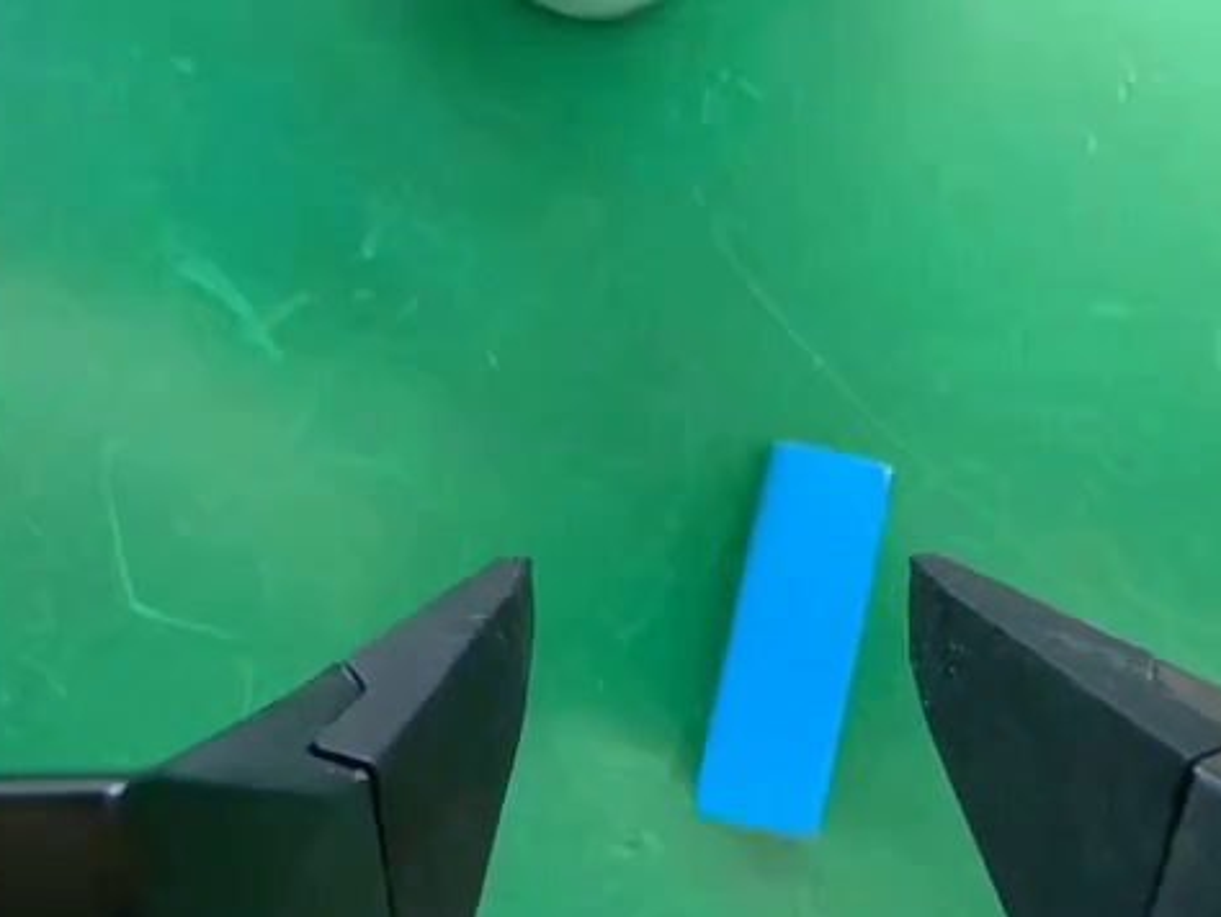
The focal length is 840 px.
blue block (x, y) ... [794, 640]
